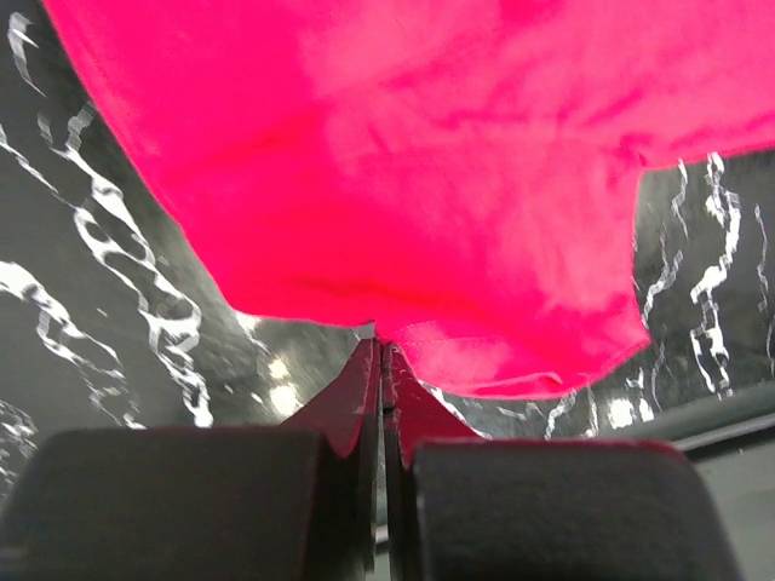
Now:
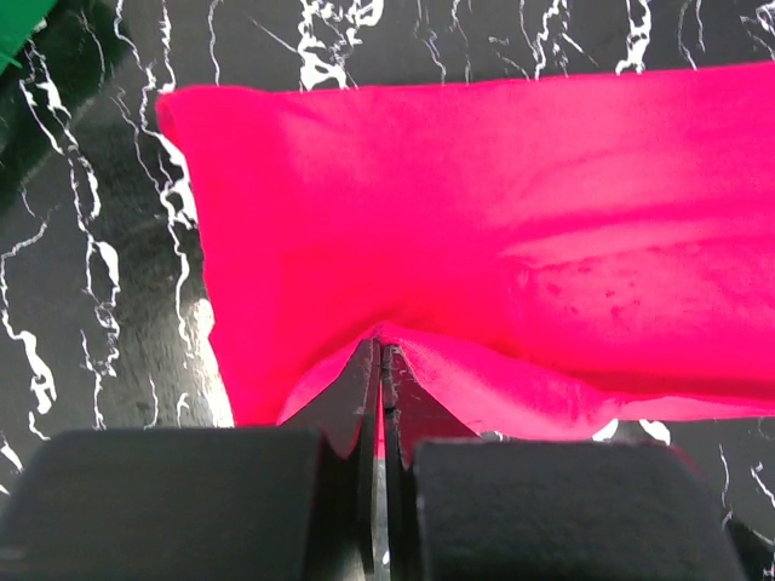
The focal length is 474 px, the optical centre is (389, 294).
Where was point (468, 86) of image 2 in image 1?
out of view
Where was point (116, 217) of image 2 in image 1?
out of view
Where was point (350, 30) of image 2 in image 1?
out of view
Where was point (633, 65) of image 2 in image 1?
out of view
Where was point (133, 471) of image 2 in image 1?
on the gripper
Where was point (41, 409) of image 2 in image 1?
out of view
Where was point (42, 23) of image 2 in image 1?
out of view
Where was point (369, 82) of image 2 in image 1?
out of view
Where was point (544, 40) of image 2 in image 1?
out of view
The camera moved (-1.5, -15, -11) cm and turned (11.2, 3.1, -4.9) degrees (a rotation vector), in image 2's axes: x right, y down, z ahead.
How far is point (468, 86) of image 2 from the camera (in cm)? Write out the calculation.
In image 1: out of view, so can't triangulate
Estimated depth ~ 30.7 cm
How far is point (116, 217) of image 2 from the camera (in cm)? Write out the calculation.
In image 1: out of view, so can't triangulate
Estimated depth ~ 28.9 cm
